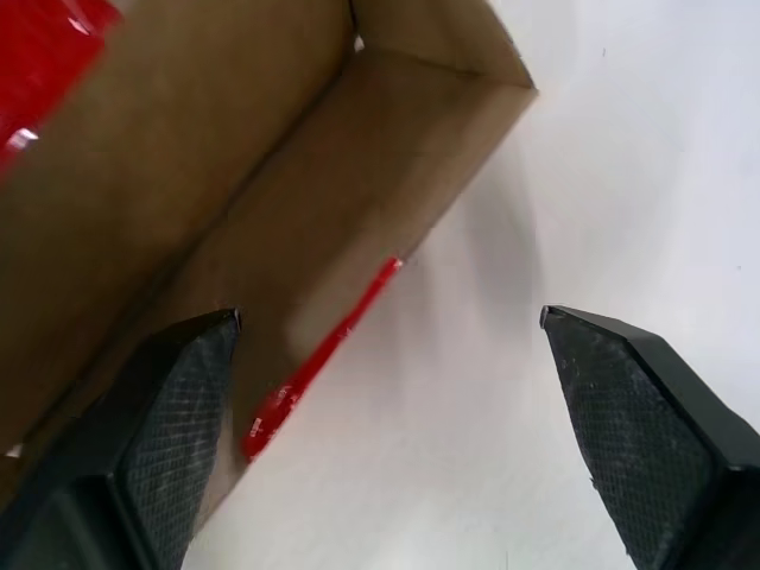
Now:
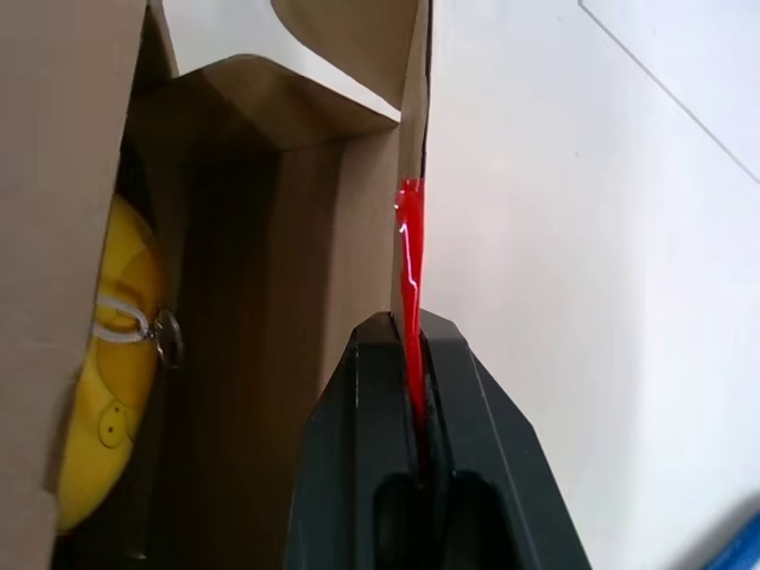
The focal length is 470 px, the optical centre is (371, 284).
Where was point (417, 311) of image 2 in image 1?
moved
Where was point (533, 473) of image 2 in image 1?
on the gripper
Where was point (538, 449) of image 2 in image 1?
on the gripper
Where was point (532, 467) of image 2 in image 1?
on the gripper
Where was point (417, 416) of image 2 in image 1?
on the gripper
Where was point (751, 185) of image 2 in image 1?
out of view
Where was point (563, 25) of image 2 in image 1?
out of view
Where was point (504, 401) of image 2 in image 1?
on the gripper
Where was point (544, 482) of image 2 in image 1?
on the gripper
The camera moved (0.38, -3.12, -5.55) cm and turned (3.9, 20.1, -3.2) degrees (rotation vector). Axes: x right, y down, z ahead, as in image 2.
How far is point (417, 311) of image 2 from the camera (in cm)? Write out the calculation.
Match in image 1: it moved, so can't triangulate
Depth ≈ 7.0 cm
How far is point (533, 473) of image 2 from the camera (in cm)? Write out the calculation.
Match in image 1: it moves with the camera, so can't triangulate
Depth ≈ 5.8 cm
